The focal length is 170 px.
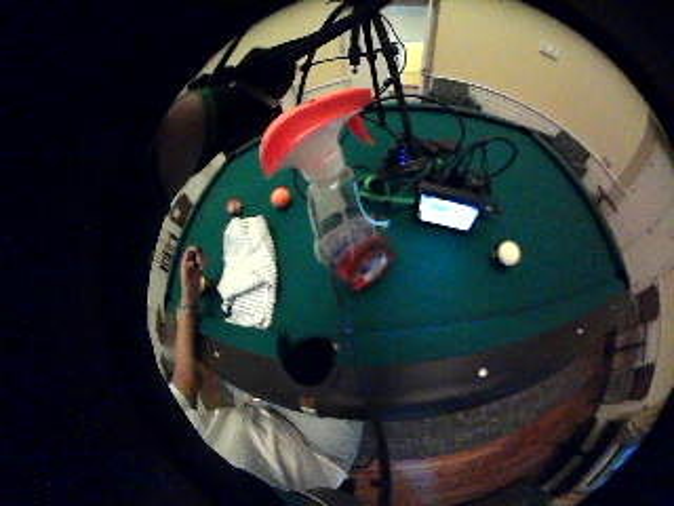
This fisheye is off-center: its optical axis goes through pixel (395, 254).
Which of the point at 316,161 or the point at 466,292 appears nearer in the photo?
the point at 316,161

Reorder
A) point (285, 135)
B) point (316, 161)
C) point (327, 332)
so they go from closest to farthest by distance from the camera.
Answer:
1. point (285, 135)
2. point (316, 161)
3. point (327, 332)

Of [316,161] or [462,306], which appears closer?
[316,161]

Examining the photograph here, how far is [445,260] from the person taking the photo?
0.324 metres

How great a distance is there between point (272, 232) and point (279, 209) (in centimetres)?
8.1

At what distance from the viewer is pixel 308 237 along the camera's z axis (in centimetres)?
35.8

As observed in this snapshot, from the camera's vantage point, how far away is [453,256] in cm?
32.7

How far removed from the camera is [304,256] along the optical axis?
0.336m

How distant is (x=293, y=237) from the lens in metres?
0.359

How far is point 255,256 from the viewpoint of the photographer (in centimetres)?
30.0

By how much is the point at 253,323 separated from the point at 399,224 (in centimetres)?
37.8

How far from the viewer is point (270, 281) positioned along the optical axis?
288 millimetres

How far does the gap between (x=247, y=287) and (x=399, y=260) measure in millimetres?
330

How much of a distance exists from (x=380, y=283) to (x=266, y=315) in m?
0.244

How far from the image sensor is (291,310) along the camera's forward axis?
0.926 feet

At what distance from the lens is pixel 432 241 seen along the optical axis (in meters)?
0.345

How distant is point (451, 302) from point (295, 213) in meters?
0.417

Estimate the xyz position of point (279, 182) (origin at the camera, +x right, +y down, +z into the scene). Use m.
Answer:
(-0.394, -0.247, 0.465)

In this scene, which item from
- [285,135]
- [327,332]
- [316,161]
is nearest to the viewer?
[285,135]

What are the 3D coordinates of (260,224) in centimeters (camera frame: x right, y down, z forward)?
(-32.9, -7.5, 33.2)

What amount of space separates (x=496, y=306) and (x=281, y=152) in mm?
364

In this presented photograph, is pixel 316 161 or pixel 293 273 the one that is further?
pixel 293 273

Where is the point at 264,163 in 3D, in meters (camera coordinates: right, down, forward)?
(-0.098, -0.068, 0.092)
